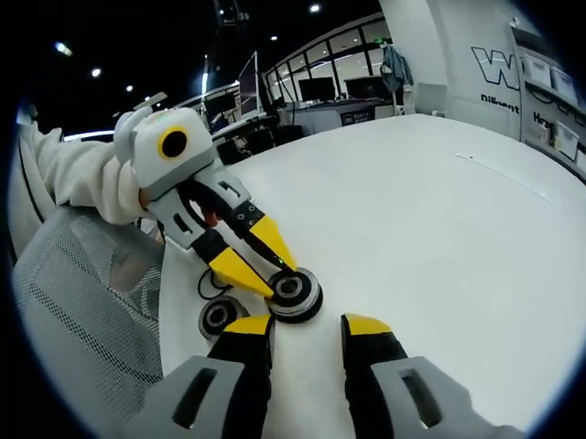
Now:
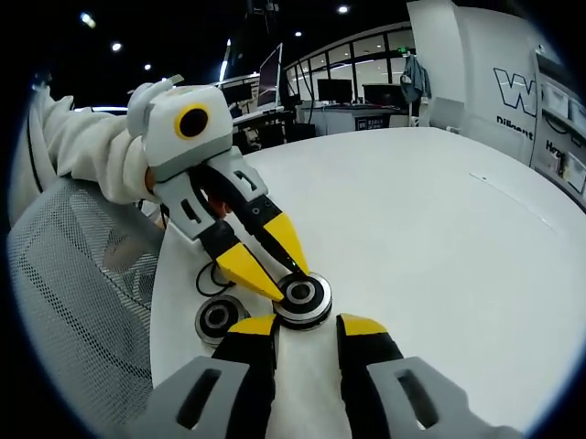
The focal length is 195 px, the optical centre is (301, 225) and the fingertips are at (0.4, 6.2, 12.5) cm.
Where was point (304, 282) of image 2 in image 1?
[292, 277]
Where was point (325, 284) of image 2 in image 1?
[312, 278]
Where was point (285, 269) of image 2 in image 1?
[275, 267]
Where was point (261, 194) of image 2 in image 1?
[245, 200]
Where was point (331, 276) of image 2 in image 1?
[322, 273]
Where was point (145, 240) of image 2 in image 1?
[148, 256]
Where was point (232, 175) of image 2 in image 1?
[216, 186]
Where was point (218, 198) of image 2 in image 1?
[208, 209]
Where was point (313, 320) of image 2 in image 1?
[302, 311]
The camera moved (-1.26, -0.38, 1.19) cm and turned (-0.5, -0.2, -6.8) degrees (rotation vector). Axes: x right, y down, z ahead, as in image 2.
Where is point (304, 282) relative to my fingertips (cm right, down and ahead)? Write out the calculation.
In image 1: (292, 277)
Lens distortion: small
Without the rotation = (292, 277) rotated by (0.5, 0.2, 6.8) degrees = (287, 274)
Disparity in x = 287 - 304 = -17 px
Pixels from centre = 287 - 301 = -14 px
Depth = (focal length * move right - pixels from centre * move ahead) / disparity = (195 * (-1.26) - (-14) * 1.19) / (-17) = (-245.7 - (-16.66)) / (-17) = -229.04 / (-17) = 13.5 cm
Right of the camera ≈ 0.2 cm
Down from the camera ≈ 4.1 cm
From the fingertips = (right, down, depth) - fingertips = (0.2, 4.1, 13.5) - (0.4, 6.2, 12.5) = (-0.2, -2.1, 1.0) cm
Would the fingertips close on that exact spot? no
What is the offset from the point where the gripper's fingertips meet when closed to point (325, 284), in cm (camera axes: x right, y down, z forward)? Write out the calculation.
In image 1: (312, 278)
Lens distortion: too large to triangulate
Depth by eye ≈ 13.1 cm
Right of the camera ≈ 1.7 cm
Down from the camera ≈ 4.2 cm
From the fingertips = (right, down, depth) - fingertips = (1.7, 4.2, 13.1) - (0.4, 6.2, 12.5) = (1.3, -2.0, 0.6) cm
Would the fingertips close on that exact spot? no
